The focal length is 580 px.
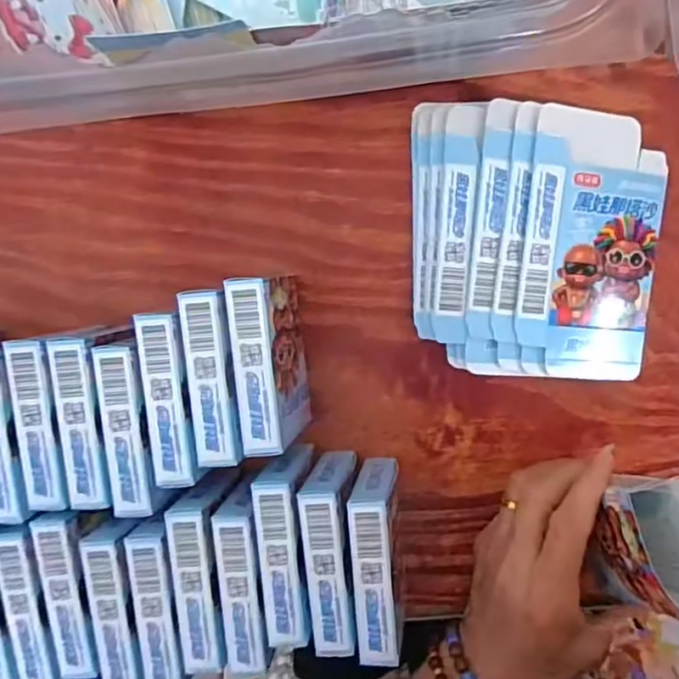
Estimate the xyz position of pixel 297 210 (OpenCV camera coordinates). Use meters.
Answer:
(-0.024, -0.079, 0.358)

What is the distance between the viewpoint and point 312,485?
1.044 ft

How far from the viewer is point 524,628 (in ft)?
0.98

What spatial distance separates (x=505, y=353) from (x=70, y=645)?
29.0 cm

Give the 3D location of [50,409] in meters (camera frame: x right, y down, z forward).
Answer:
(-0.150, 0.036, 0.330)

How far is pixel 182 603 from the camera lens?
1.087 feet

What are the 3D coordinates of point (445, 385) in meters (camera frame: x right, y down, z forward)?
(0.066, 0.028, 0.355)

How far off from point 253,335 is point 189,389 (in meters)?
0.04

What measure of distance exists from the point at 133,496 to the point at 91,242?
16.2 cm

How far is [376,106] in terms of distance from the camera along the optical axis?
1.117 feet

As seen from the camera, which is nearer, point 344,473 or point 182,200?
point 344,473

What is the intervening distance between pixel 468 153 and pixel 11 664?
0.38 m

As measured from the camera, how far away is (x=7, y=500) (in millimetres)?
341

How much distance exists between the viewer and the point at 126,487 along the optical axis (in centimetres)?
32.8

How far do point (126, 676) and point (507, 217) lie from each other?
0.33 meters

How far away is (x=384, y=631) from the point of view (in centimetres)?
31.4

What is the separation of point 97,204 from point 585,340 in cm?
30.6

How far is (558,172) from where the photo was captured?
1.004 feet

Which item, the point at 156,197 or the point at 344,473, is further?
the point at 156,197

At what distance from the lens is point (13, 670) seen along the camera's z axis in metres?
0.35
